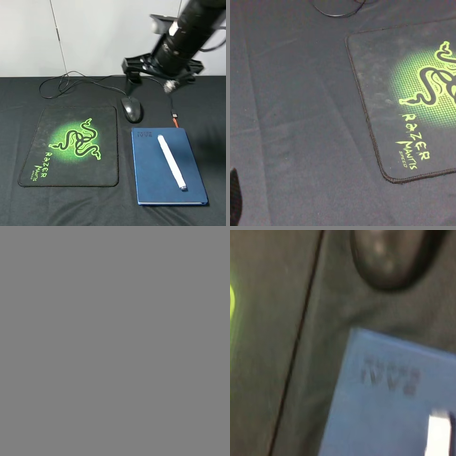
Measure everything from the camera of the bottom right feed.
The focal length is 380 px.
Q: What is the distance between the camera and the mouse located at <394, 240>? A rough figure will do.
A: approx. 260 mm
Q: Estimate, in the real 3D scene, the distance from the mouse located at <394, 240> to the notebook located at <384, 448>. A rough figure will do.
A: approx. 148 mm
Q: Taking 100 mm as the threshold, is the notebook located at <384, 448> beyond it from the camera?
A: yes
Q: Give me the range from the camera to point <279, 266>. A rough figure will do.
A: approx. 302 mm
Q: Tell me how far into the scene point <319, 435> sits, measured from the camera. A rough figure will do.
A: approx. 294 mm
Q: Along the viewing direction, how far away is point <344, 250>? A rough figure will do.
A: approx. 294 mm
Q: From this vantage point, how far off is point <433, 319>? A rough figure will do.
A: approx. 287 mm
